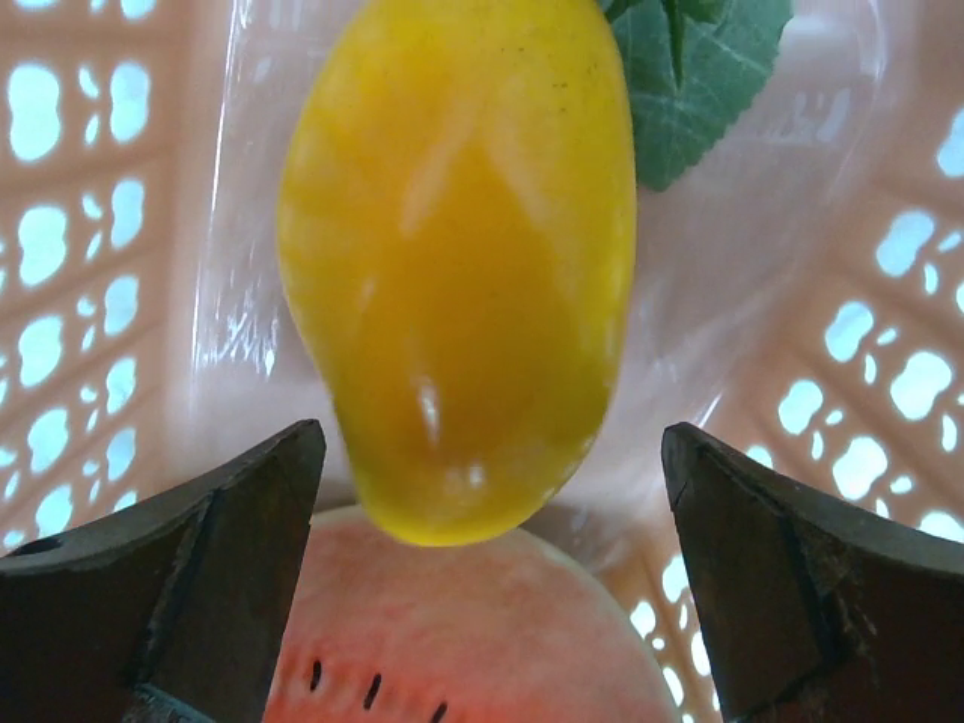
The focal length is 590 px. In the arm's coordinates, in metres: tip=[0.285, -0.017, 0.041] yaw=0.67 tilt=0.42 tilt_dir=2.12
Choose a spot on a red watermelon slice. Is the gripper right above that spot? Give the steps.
Red watermelon slice: at (493, 631)
Going straight down, the gripper lands at: (493, 438)
Error right in the image ≈ -0.001 m
Error up in the image ≈ -0.053 m
Image right, in the arm's axes = (cos(yaw), sin(yaw)) = (cos(0.67), sin(0.67)) = (0.784, 0.621)
Image up, in the arm's axes = (-sin(yaw), cos(yaw)) = (-0.621, 0.784)
Move = error right · image right + error up · image up = -0.001 · (0.784, 0.621) + (-0.053) · (-0.621, 0.784) = (0.032, -0.042) m
Target = tip + move = (0.285, -0.017) + (0.032, -0.042) = (0.317, -0.059) m
Distance to move = √(0.032² + (-0.042)²) = 0.053 m
Lined up (within 0.02 m)? 0.053 ≥ 0.02, so no
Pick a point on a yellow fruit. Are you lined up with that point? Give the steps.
Yellow fruit: at (457, 210)
Going straight down, the gripper lands at: (493, 438)
Error right in the image ≈ -0.006 m
Error up in the image ≈ 0.062 m
Image right, in the arm's axes = (cos(yaw), sin(yaw)) = (cos(0.67), sin(0.67)) = (0.784, 0.621)
Image up, in the arm's axes = (-sin(yaw), cos(yaw)) = (-0.621, 0.784)
Move = error right · image right + error up · image up = -0.006 · (0.784, 0.621) + 0.062 · (-0.621, 0.784) = (-0.043, 0.045) m
Target = tip + move = (0.285, -0.017) + (-0.043, 0.045) = (0.242, 0.028) m
Distance to move = √((-0.043)² + 0.045²) = 0.062 m
Lined up (within 0.02 m)? 0.062 ≥ 0.02, so no
